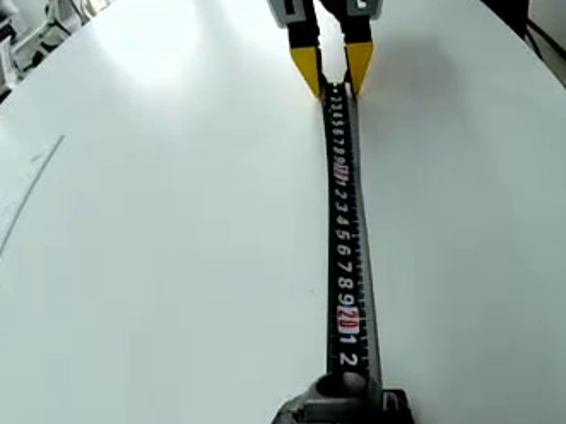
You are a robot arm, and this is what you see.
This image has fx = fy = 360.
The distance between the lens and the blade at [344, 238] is 0.202 m.
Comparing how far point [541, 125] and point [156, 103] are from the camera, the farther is point [156, 103].
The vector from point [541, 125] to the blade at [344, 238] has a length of 0.194 m.
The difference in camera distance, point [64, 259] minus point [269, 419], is 0.116 m.
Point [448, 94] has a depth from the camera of 0.279 m.
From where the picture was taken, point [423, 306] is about 0.168 m away.
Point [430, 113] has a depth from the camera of 0.266 m.
